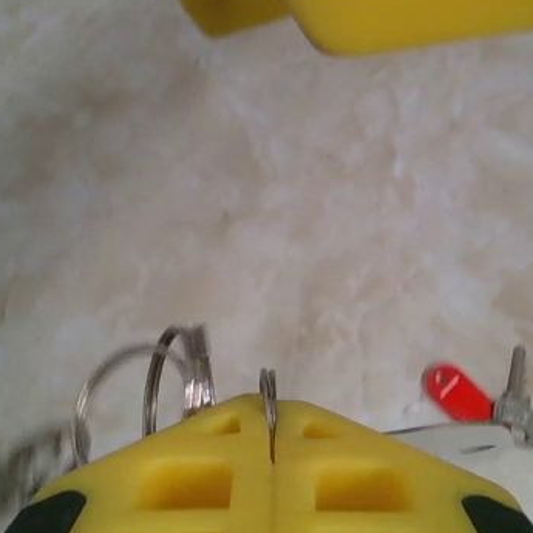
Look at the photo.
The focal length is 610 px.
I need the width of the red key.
About 2.1 cm.
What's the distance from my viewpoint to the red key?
About 31.6 cm.
